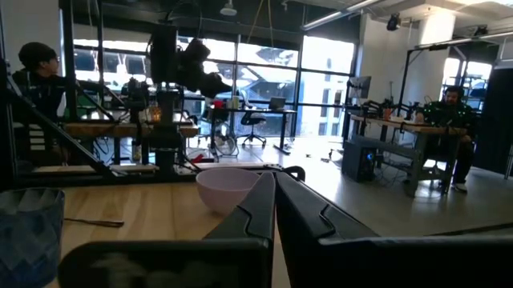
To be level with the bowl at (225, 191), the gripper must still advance 35.2 cm.
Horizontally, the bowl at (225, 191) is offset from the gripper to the left.
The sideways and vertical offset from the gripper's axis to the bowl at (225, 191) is 7.0 cm to the left and 21.6 cm down.
